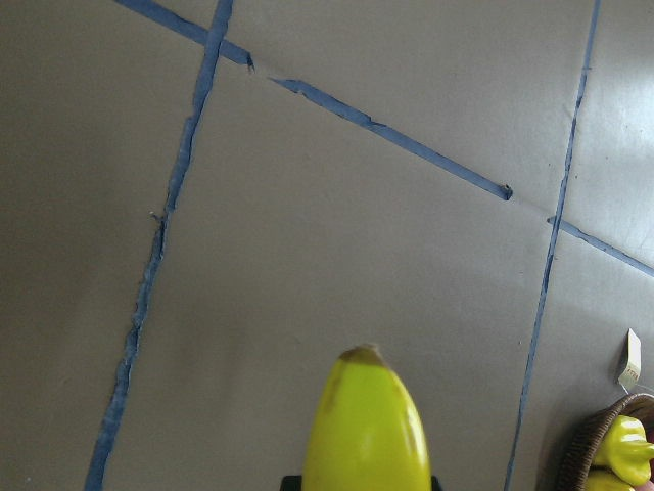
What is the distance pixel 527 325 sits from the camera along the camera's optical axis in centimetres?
48.5

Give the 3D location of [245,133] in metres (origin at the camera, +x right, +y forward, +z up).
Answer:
(-0.051, 0.297, 0.072)

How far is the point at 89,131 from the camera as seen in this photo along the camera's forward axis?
247mm

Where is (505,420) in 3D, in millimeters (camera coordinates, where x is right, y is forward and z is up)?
(177, 472, -172)

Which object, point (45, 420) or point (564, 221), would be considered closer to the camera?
point (45, 420)

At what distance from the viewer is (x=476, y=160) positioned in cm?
42.6

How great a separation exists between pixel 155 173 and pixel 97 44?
7.1 centimetres

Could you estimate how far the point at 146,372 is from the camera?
270 mm

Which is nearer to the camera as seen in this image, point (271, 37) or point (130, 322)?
point (130, 322)

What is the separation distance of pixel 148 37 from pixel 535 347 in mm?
451

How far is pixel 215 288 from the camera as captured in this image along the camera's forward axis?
0.29 meters

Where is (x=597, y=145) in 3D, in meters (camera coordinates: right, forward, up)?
(0.311, 0.547, 0.118)

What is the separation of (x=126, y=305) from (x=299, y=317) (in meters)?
0.11

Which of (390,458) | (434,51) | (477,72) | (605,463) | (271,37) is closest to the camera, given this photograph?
(390,458)

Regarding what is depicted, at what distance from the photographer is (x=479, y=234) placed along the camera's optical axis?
0.43m

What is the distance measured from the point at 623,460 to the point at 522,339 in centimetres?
17.4

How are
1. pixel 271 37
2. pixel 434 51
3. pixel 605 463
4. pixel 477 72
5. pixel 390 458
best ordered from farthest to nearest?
pixel 605 463, pixel 477 72, pixel 434 51, pixel 271 37, pixel 390 458

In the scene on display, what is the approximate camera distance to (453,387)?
424mm

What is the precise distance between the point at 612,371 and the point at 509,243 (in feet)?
0.92

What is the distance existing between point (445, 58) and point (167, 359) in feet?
1.04

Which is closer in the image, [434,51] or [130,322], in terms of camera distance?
[130,322]

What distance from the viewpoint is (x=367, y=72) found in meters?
0.35

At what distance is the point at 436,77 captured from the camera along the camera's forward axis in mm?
392
